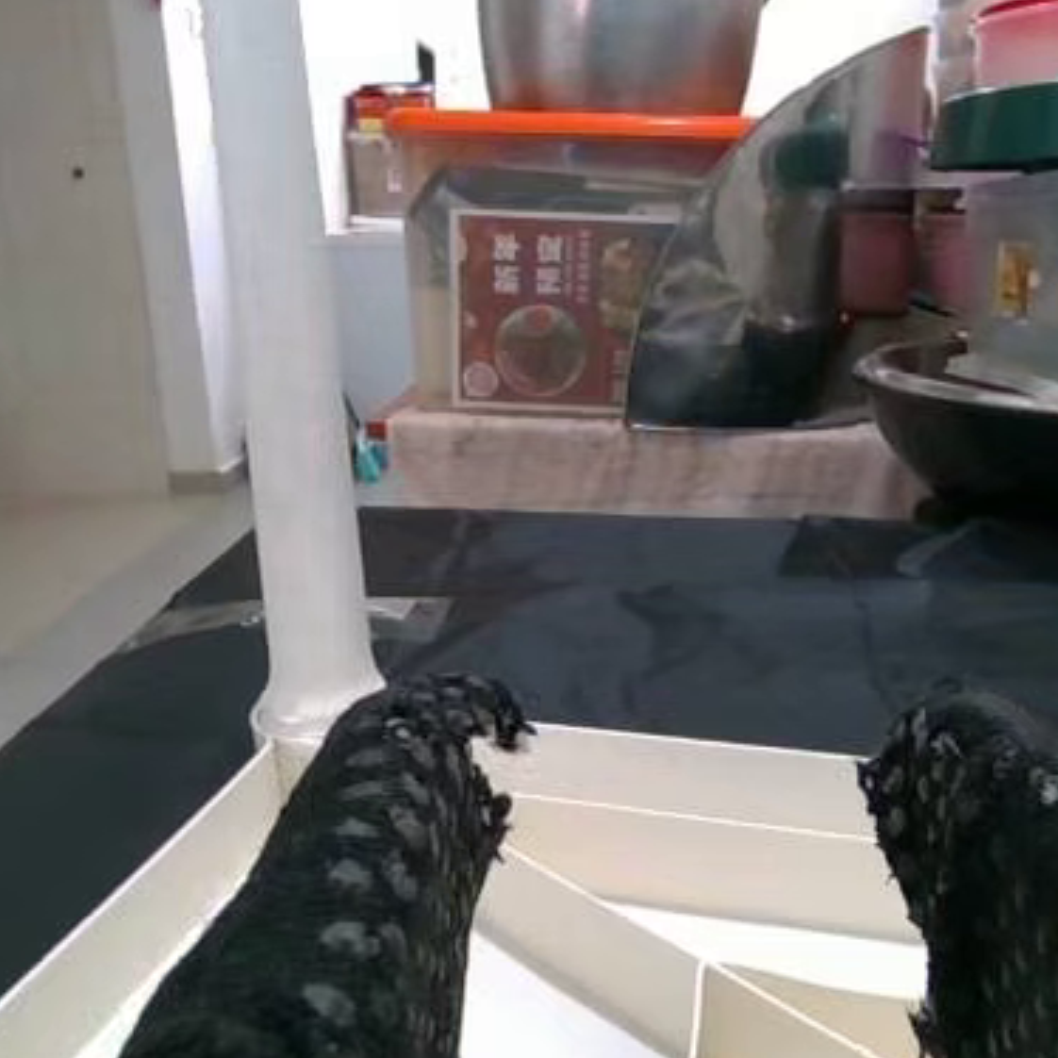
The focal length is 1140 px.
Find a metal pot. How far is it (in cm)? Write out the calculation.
Pixel: (581, 38)
Edge pixels: (482, 41), (753, 41)
Size in the image = 753 - 482 = 271 px
Actual size ≈ 26.0 cm
Depth = focal length × actual size / size in the image = 1140 × 26.0 / 271 = 109.4 cm
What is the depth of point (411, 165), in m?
1.06
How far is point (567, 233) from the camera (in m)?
1.06
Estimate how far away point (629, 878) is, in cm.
36.2
